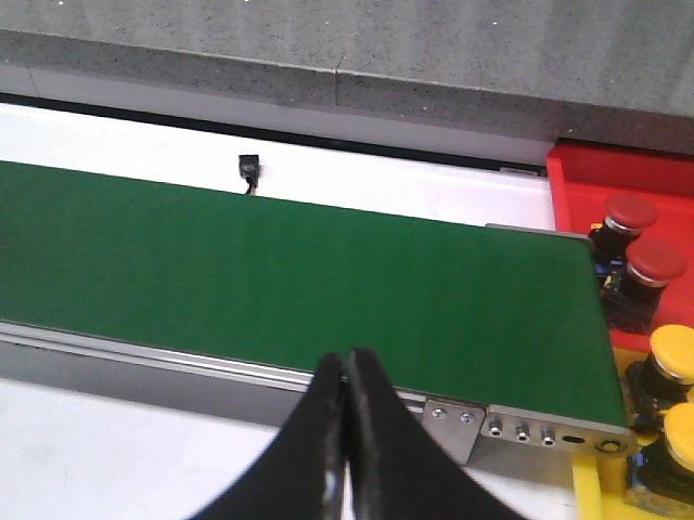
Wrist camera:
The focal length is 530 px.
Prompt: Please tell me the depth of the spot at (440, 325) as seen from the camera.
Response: Approx. 33.4 cm.

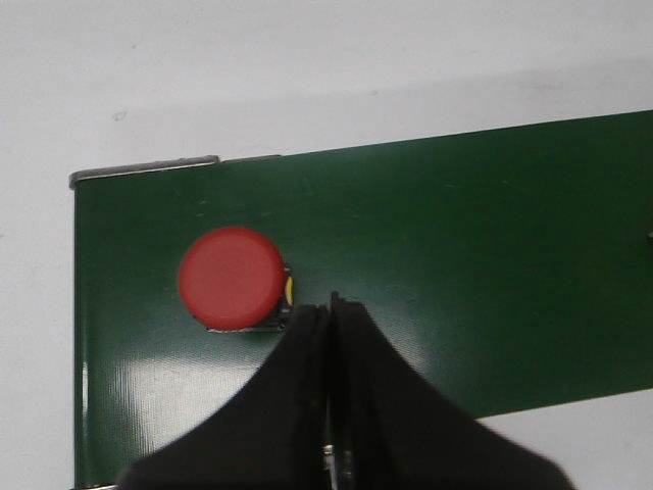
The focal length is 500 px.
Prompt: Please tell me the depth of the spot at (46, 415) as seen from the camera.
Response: Approx. 29.6 cm.

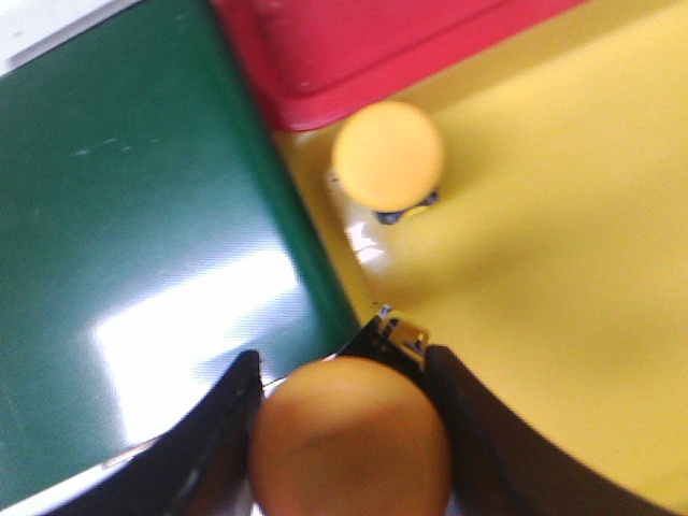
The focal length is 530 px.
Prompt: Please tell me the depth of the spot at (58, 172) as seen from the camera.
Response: Approx. 20.3 cm.

